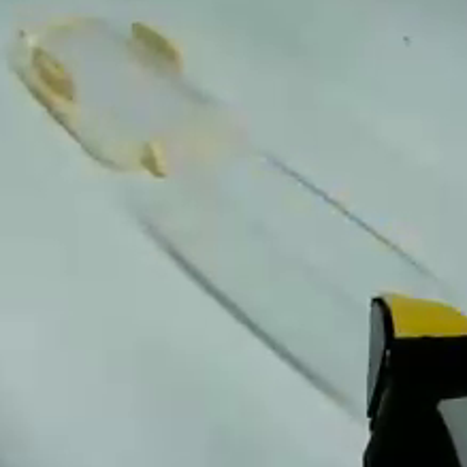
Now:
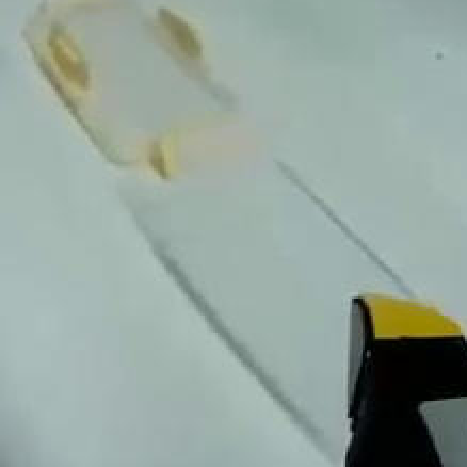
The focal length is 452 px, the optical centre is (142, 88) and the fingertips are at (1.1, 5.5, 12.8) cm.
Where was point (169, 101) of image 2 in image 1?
[153, 107]
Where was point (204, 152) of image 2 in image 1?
[193, 150]
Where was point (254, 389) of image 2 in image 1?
[270, 359]
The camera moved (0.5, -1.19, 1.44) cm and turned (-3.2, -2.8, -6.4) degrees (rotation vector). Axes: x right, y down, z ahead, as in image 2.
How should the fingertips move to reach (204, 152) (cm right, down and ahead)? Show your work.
Match in image 1: (193, 150)
Lens distortion: small
Without the rotation = (193, 150) rotated by (3.2, 2.8, 6.4) degrees = (209, 131)
Disparity in y = 131 - 152 = -21 px
Pixels from centre = 131 - 88 = 43 px
Depth = (focal length * move down - pixels from centre * move ahead) / disparity = (452 * (-1.19) - 43 * 1.44) / (-21) = (-537.88 - 61.92) / (-21) = -599.8 / (-21) = 28.6 cm
Right of the camera = (x - centre x) * depth / focal length = (204 - 142) * 28.6 / 452 = 3.9 cm
Down from the camera = (y - centre y) * depth / focal length = (152 - 88) * 28.6 / 452 = 4.0 cm
From the fingertips = (right, down, depth) - fingertips = (3.9, 4.0, 28.6) - (1.1, 5.5, 12.8) = (2.8, -1.5, 15.8) cm
Between the fingers? no
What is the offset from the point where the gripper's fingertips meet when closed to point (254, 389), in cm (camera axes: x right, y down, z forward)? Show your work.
Match in image 1: (270, 359)
Lens distortion: too large to triangulate
Depth: about 17.1 cm
Right of the camera: about 5.2 cm
Down from the camera: about 13.9 cm
From the fingertips = (right, down, depth) - fingertips = (5.2, 13.9, 17.1) - (1.1, 5.5, 12.8) = (4.1, 8.4, 4.3) cm
Between the fingers? no
